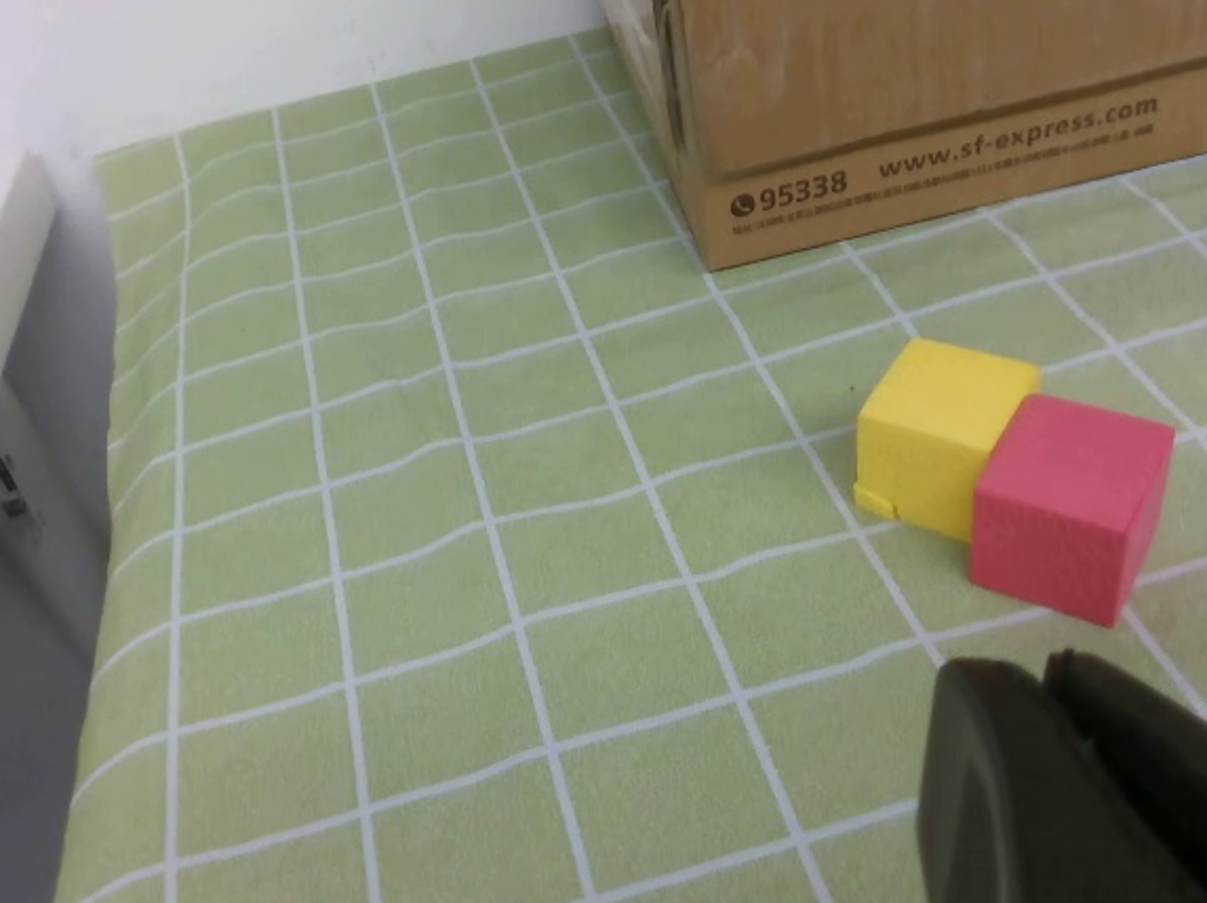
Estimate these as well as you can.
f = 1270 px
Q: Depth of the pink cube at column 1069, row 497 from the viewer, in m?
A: ~0.303 m
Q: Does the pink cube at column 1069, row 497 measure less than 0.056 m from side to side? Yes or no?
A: Yes
